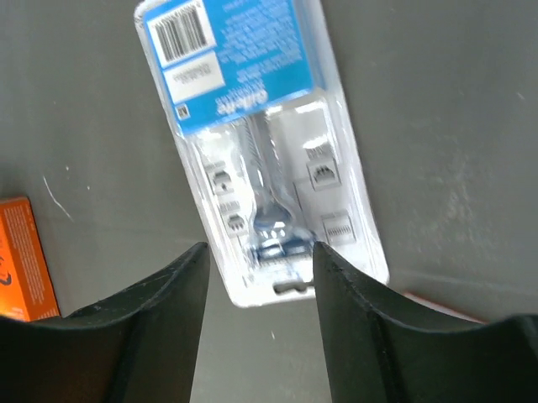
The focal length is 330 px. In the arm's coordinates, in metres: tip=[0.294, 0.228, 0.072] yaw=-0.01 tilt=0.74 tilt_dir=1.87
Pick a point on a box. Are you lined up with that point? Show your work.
Box: at (27, 293)
Going straight down, the gripper lands at: (284, 223)
Offset right in the picture ~ -0.193 m
Offset up in the picture ~ -0.066 m
Picture right, in the arm's axes = (cos(yaw), sin(yaw)) = (cos(-0.01), sin(-0.01)) = (1.000, -0.010)
Picture up, in the arm's axes = (-sin(yaw), cos(yaw)) = (0.010, 1.000)
Move = offset right * picture right + offset up * picture up = -0.193 * (1.000, -0.010) + (-0.066) * (0.010, 1.000) = (-0.194, -0.064) m
Target = tip + move = (0.294, 0.228) + (-0.194, -0.064) = (0.100, 0.164) m
Length of the move = sqrt((-0.194)**2 + (-0.064)**2) = 0.204 m
Lined up (within 0.02 m)? 0.204 >= 0.02, so no
